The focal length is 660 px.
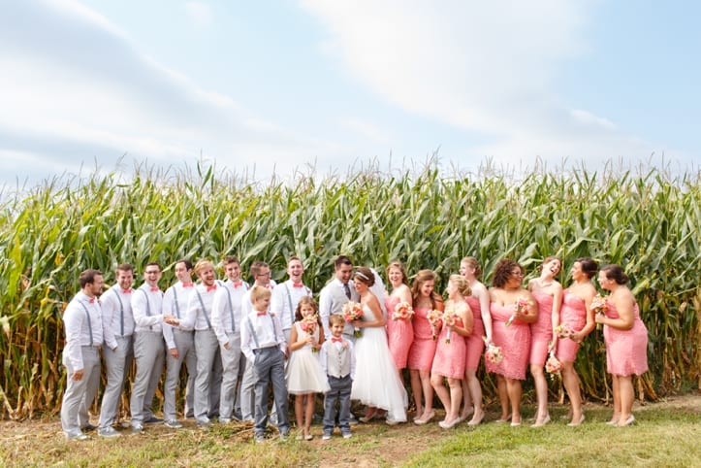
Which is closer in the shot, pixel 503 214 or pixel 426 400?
pixel 426 400

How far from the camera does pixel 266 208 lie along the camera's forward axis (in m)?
9.56

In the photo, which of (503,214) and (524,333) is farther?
(503,214)

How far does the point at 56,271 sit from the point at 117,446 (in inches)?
105

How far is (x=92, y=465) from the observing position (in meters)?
6.81

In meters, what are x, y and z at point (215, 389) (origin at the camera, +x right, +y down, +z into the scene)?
(-1.70, 1.96, 8.35)

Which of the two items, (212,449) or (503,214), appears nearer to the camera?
(212,449)

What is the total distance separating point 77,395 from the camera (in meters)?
7.67

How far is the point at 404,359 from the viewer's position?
7906 mm

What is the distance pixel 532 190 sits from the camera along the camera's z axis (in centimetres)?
1010

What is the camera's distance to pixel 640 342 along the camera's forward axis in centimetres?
735

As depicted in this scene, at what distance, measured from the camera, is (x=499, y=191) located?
10312 mm

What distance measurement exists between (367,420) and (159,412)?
9.46 feet

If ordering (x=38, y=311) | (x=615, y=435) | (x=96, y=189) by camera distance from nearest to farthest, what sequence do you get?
(x=615, y=435)
(x=38, y=311)
(x=96, y=189)

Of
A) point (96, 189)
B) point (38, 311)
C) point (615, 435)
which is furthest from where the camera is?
point (96, 189)

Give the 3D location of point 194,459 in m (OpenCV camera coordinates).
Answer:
(-1.66, 2.39, 7.02)

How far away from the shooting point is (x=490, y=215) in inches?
356

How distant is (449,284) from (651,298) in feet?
10.9

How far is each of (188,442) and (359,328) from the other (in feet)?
7.60

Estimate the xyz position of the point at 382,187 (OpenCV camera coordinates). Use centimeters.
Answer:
(49, -70, 1005)

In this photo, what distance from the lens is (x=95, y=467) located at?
678cm

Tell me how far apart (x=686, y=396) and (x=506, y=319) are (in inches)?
146

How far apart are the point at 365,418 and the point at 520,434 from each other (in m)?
1.89
